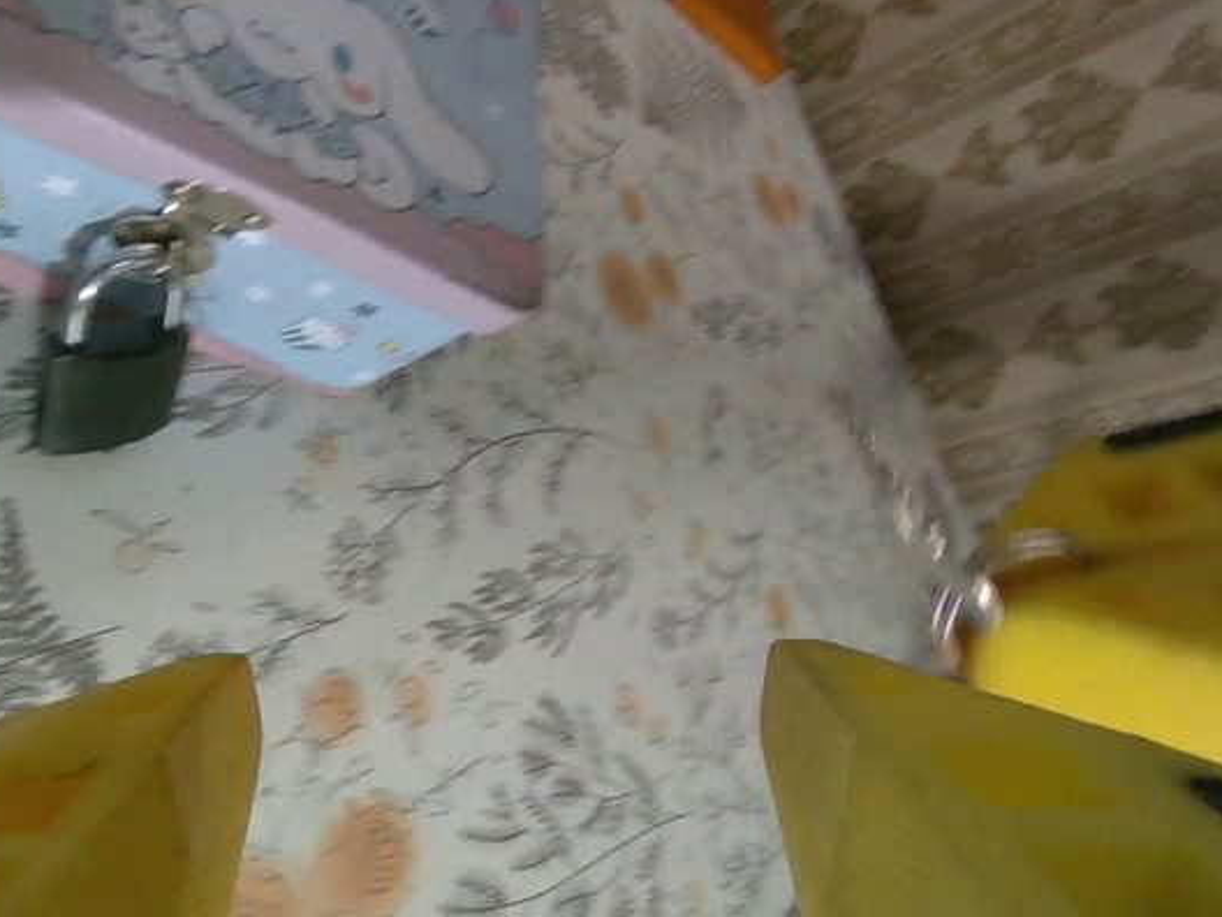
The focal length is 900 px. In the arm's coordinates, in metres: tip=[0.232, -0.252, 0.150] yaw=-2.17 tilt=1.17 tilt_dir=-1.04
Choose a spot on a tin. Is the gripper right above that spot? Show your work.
Tin: at (244, 15)
Where the gripper would land: (21, 786)
Gap right in the image ≈ -0.019 m (measured in the arm's xy plane; from this camera angle, the point appears right of the landing spot)
Gap up in the image ≈ 0.138 m
Image right, in the arm's axes = (cos(yaw), sin(yaw)) = (cos(-2.17), sin(-2.17)) = (-0.564, -0.826)
Image up, in the arm's axes = (-sin(yaw), cos(yaw)) = (0.826, -0.564)
Move = gap right * image right + gap up * image up = -0.019 * (-0.564, -0.826) + 0.138 * (0.826, -0.564) = (0.125, -0.062) m
New position = tip + move = (0.232, -0.252) + (0.125, -0.062) = (0.357, -0.314) m
Length of the move = sqrt(0.125^2 + (-0.062)^2) = 0.140 m
Lined up (within 0.02 m)? 0.140 >= 0.02, so no
